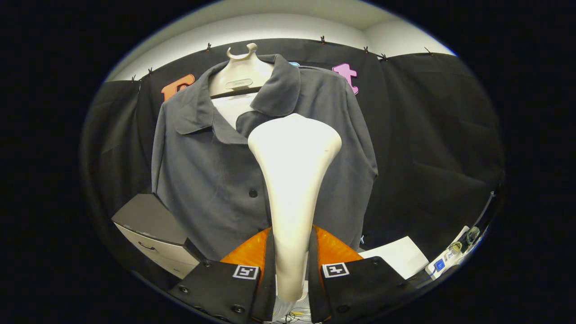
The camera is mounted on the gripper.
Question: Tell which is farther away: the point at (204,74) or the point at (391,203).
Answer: the point at (391,203)

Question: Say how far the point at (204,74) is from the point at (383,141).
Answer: around 119.6 centimeters

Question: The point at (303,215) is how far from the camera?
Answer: around 11.6 centimeters

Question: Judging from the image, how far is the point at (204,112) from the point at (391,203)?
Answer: around 128.4 centimeters

